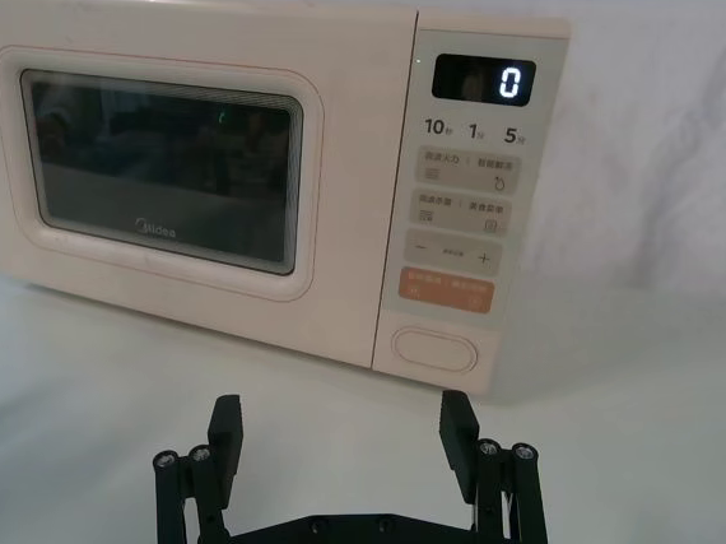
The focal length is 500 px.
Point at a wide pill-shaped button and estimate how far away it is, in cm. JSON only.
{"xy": [433, 348], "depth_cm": 34.0}
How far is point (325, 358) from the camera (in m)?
0.391
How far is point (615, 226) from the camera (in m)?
0.607
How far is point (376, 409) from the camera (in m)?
0.342
